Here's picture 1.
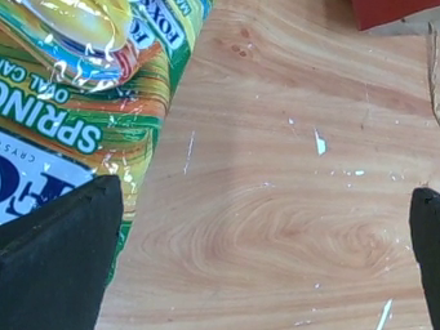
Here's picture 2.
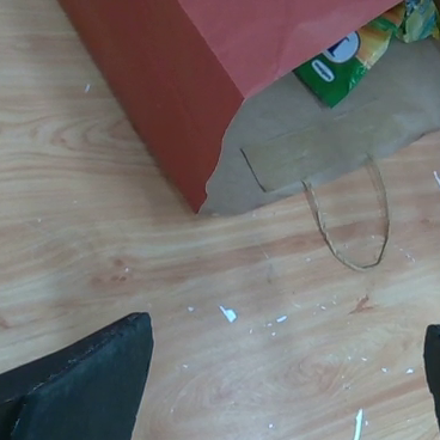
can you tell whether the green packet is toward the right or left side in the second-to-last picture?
Left

